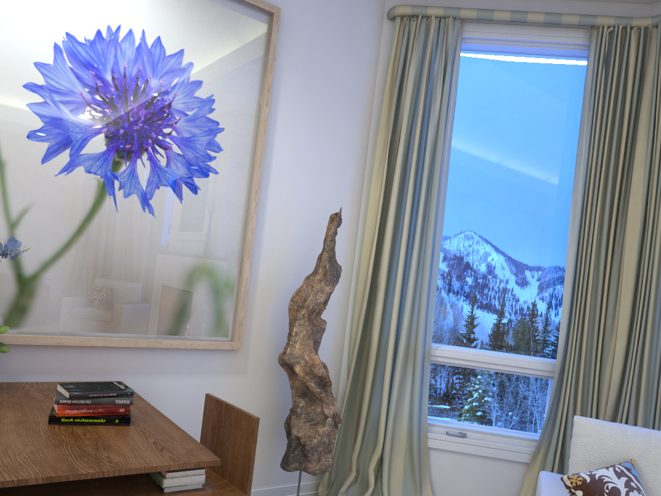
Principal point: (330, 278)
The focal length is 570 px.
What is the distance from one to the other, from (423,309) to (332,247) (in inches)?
21.4

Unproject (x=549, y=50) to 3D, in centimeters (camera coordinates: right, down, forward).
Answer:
(104, -108, 271)

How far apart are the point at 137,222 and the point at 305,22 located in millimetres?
1168

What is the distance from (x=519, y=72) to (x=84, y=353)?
7.61 ft

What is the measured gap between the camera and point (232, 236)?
240 centimetres

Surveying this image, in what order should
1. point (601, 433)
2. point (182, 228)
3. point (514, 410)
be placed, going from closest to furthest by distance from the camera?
point (601, 433), point (182, 228), point (514, 410)

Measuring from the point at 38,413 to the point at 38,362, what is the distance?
0.42m

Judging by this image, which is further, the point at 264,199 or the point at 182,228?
the point at 264,199

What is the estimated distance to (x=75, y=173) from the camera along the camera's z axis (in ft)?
6.66

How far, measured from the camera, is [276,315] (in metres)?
2.56

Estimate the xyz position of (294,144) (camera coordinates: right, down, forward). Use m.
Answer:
(-0.16, -0.60, 2.55)

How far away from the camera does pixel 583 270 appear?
2605 millimetres

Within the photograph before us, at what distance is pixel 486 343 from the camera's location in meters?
2.77

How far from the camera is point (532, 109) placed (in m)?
2.76

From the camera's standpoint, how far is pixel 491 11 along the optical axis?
8.63ft

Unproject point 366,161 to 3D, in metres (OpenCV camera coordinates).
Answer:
(0.18, -0.57, 2.79)

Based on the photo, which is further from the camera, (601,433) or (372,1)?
(372,1)

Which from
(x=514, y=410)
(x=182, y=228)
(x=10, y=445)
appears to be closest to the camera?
(x=10, y=445)

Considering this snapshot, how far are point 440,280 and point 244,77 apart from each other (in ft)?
4.29

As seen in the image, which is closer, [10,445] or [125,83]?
[10,445]

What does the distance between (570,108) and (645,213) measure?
2.03 ft

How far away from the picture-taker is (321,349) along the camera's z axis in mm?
2717

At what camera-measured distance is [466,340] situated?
2.79 metres
